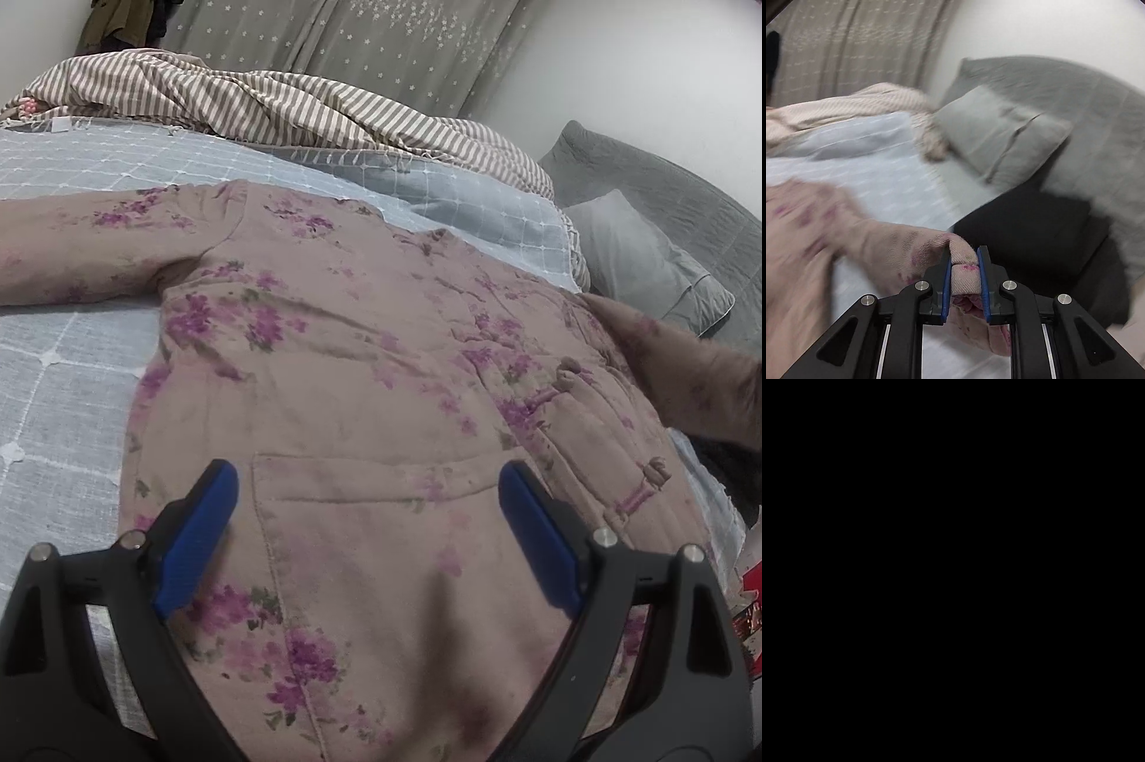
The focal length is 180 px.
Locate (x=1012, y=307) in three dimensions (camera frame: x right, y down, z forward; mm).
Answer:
(23, 48, 60)

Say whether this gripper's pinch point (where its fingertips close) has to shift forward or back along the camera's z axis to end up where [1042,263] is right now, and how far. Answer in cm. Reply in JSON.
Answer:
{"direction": "forward", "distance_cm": 10.5}

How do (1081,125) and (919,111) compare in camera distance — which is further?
(919,111)

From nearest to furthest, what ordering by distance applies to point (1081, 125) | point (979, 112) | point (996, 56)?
point (1081, 125), point (979, 112), point (996, 56)

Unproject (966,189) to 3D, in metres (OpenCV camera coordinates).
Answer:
(0.039, 0.001, 0.605)

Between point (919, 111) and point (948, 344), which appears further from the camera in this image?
point (919, 111)

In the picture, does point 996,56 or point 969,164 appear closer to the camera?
point 969,164

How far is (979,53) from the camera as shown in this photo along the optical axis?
1207mm

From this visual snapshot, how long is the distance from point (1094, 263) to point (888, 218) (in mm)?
435

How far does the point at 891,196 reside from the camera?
1.555 feet

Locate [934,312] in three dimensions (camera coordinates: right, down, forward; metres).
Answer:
(-0.009, 0.048, 0.059)

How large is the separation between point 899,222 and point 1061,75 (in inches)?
35.70

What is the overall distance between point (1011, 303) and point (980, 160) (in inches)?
25.95

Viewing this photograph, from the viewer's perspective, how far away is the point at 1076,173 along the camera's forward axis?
1.696ft

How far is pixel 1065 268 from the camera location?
0.691ft

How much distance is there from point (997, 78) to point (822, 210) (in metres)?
1.116

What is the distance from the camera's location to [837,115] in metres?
0.604

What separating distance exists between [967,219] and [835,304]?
30.3 cm

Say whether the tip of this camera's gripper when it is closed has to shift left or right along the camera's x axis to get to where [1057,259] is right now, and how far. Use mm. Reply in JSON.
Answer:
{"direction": "right", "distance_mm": 143}

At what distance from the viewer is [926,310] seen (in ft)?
0.199

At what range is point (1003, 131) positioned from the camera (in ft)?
2.074

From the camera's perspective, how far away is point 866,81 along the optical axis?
1.673 m

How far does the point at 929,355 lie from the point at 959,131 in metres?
0.787

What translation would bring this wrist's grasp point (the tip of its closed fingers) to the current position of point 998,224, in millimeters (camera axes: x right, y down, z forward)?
(73, 18, 205)

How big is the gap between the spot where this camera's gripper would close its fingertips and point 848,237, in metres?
0.225

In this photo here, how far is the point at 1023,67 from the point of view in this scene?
79.8cm

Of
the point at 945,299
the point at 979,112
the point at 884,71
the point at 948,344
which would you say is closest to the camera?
the point at 945,299
